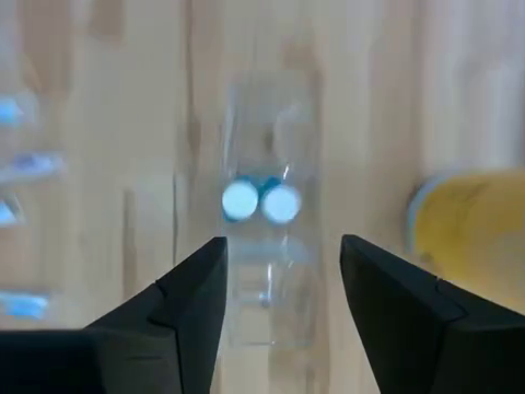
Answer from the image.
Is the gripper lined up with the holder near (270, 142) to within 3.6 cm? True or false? True
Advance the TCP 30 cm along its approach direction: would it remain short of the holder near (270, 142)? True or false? False
